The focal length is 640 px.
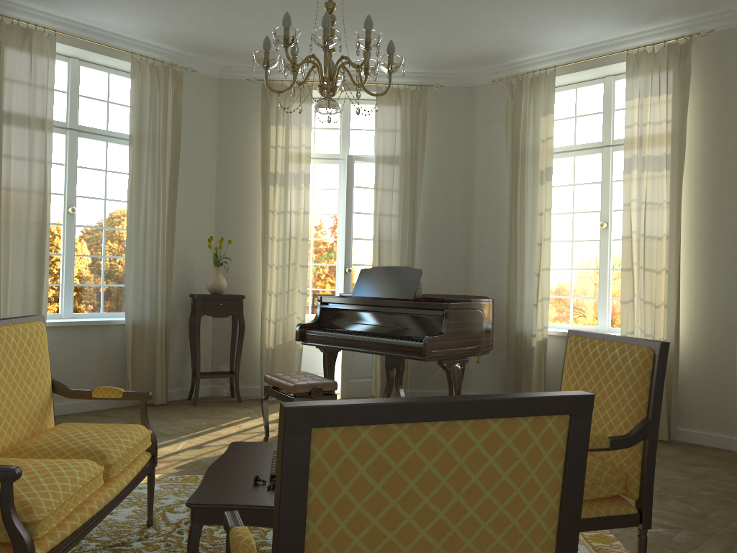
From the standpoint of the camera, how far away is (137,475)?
2966mm

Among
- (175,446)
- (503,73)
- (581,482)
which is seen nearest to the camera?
(581,482)

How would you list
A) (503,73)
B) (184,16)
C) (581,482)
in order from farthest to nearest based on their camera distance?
(503,73)
(184,16)
(581,482)

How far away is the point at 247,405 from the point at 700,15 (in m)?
5.45

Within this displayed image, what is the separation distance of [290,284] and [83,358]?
216cm

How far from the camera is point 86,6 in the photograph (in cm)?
548

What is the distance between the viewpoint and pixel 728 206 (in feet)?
17.4

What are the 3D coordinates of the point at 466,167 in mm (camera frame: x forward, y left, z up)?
(7097, -1084, 1212)

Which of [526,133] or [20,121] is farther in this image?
[526,133]

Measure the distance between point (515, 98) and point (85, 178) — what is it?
439 centimetres

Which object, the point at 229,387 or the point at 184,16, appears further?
the point at 229,387

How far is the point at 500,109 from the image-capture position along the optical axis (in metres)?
6.84

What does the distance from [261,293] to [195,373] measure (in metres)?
1.10

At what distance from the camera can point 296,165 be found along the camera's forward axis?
22.6 ft

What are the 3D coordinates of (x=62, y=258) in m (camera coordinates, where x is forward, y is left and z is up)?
(6.16, 2.95, 0.18)

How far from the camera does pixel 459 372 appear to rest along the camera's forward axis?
16.2ft

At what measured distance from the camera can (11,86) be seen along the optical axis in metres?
5.37

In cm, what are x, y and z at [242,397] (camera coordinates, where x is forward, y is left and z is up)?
(697, 138, -132)

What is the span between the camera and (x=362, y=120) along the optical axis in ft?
24.3

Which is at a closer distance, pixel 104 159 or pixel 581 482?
pixel 581 482

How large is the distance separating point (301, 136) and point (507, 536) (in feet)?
19.8

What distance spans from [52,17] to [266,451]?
4.75 m

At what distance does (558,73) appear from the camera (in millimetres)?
6382
